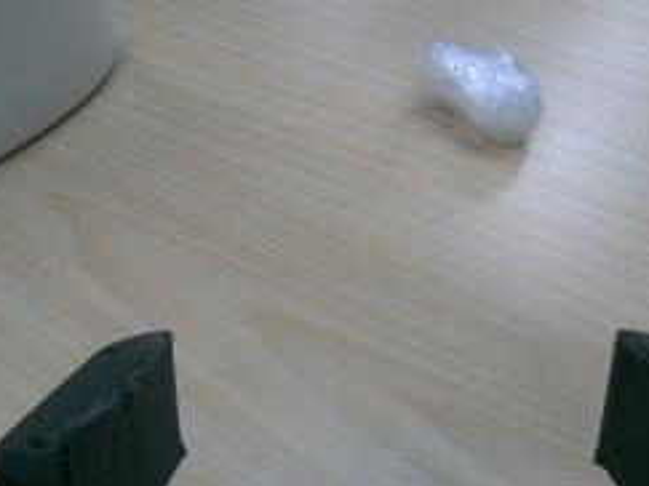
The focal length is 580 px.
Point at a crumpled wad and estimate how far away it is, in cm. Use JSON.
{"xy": [479, 86], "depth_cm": 19.6}
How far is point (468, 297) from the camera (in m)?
0.166
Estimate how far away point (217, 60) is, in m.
0.235
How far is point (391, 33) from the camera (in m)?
0.247
